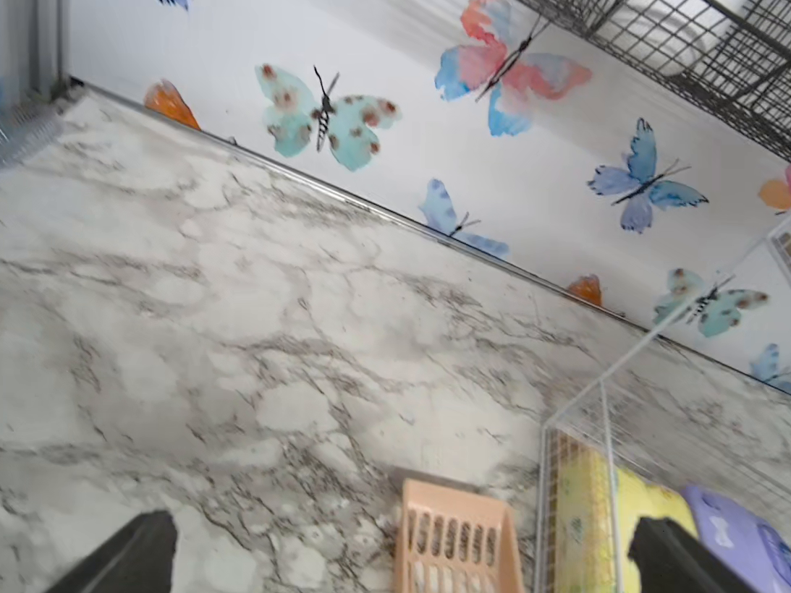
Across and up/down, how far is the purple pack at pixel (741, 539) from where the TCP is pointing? 25 centimetres right, 25 centimetres down
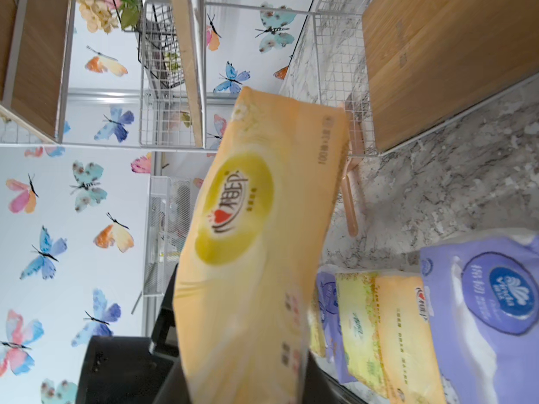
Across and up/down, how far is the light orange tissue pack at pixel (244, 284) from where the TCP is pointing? 0 centimetres right, 3 centimetres up
